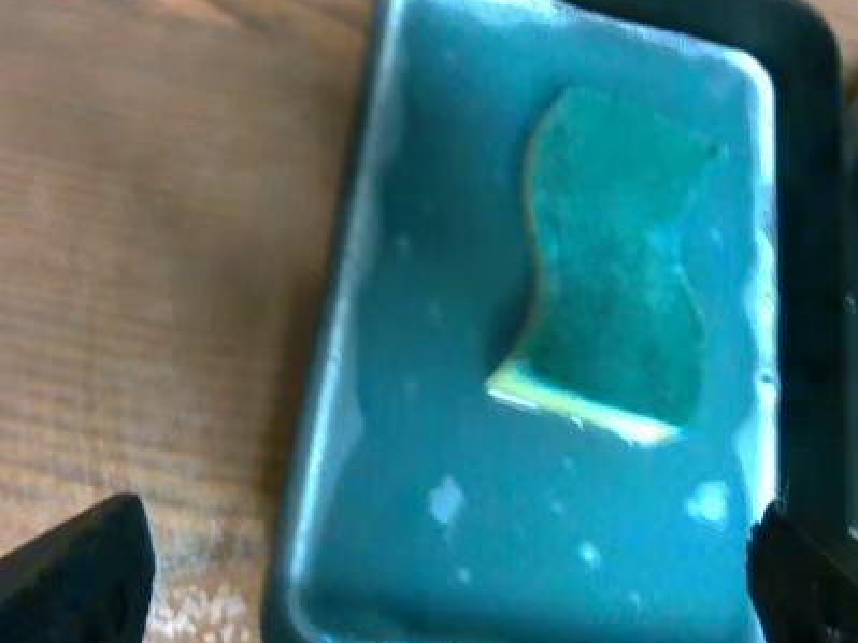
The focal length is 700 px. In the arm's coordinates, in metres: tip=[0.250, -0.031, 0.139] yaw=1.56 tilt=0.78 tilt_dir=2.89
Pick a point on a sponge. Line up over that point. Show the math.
Sponge: at (603, 364)
Where the gripper would land: (346, 515)
Error right in the picture ≈ 0.081 m
Error up in the picture ≈ 0.050 m
Picture right, in the arm's axes = (cos(yaw), sin(yaw)) = (cos(1.56), sin(1.56)) = (0.011, 1.000)
Picture up, in the arm's axes = (-sin(yaw), cos(yaw)) = (-1.000, 0.011)
Move = error right × picture right + error up × picture up = 0.081 × (0.011, 1.000) + 0.050 × (-1.000, 0.011) = (-0.049, 0.082) m
Goal = tip + move = (0.250, -0.031) + (-0.049, 0.082) = (0.201, 0.051) m
Length of the move = √((-0.049)² + 0.082²) = 0.096 m
Lined up already (within 0.02 m)? 0.096 ≥ 0.02, so no
